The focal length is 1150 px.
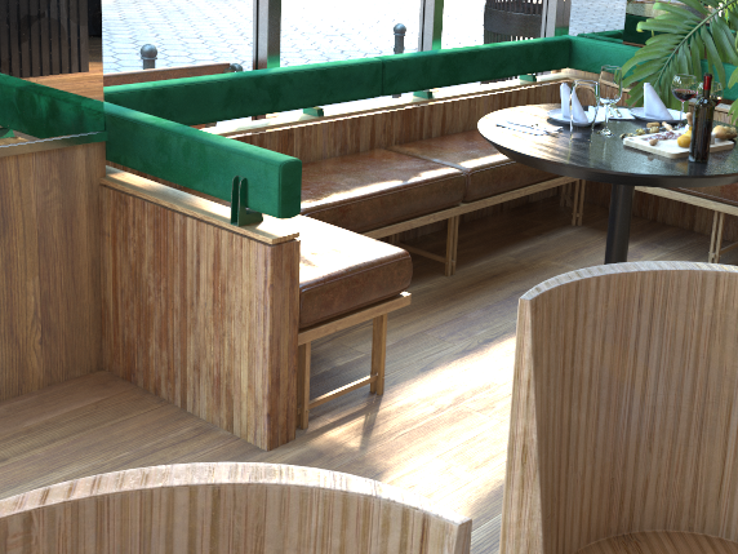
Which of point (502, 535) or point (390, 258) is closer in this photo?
point (502, 535)

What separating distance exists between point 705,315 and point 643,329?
9 cm

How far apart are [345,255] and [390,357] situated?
0.58 m

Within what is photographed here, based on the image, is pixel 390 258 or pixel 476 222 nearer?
pixel 390 258

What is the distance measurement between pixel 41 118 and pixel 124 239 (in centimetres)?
43

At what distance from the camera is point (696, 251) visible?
17.0 ft

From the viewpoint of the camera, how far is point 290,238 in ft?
10.6

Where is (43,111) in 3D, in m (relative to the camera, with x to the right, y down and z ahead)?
(-0.93, -0.48, 3.48)

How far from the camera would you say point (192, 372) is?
356cm

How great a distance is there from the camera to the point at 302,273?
3.41 metres

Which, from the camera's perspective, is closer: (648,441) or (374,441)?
(648,441)

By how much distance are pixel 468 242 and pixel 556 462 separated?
3665 mm

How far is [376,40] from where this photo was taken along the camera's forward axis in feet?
16.4

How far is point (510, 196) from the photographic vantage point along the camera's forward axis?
16.0 ft

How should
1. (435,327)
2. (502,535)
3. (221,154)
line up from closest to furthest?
(502,535), (221,154), (435,327)

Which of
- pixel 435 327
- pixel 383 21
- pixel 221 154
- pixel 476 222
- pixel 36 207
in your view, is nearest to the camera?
pixel 221 154

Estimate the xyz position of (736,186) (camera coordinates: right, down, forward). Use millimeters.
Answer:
(1560, -379, 4727)

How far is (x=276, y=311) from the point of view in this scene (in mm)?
3262

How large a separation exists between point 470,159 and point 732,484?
3190 millimetres

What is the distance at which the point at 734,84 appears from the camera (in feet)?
16.8

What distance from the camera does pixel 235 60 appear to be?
4.49 meters

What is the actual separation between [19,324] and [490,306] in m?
1.71

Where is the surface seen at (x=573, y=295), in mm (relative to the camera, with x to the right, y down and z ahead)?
(275, 26, 1537)
